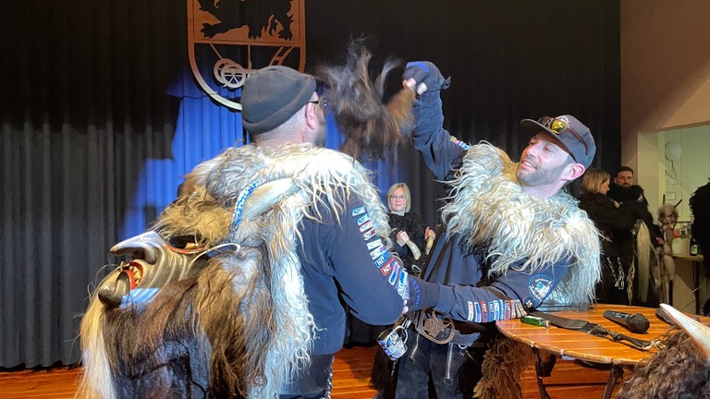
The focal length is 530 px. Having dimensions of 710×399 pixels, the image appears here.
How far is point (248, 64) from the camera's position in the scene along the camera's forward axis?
422 cm

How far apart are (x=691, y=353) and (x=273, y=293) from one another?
2.68 ft

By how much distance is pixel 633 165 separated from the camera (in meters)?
4.96

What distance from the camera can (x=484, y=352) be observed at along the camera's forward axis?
5.93ft

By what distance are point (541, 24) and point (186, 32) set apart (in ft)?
10.1

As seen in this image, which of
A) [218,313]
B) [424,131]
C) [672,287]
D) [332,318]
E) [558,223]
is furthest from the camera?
[672,287]

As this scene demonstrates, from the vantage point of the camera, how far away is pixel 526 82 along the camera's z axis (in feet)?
15.8

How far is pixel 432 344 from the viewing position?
1.82m

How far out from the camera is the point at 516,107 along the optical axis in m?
4.82

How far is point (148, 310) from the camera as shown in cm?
107

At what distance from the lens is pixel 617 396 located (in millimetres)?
1113

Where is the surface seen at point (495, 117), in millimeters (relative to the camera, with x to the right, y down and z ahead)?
(1263, -733, 4793)

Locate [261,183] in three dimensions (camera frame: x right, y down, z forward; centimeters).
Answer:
(-20, -3, 116)

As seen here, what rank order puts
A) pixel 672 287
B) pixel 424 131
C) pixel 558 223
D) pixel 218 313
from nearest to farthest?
1. pixel 218 313
2. pixel 558 223
3. pixel 424 131
4. pixel 672 287

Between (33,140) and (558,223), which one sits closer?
(558,223)

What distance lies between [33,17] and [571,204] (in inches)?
156

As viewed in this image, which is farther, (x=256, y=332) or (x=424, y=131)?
(x=424, y=131)

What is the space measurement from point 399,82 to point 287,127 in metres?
1.09

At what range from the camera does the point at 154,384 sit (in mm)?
1089

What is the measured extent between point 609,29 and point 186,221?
4956 mm

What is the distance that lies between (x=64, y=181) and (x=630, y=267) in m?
4.25

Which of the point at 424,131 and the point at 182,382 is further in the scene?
the point at 424,131

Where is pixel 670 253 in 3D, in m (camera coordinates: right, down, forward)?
(2.66, 0.46, 4.51)
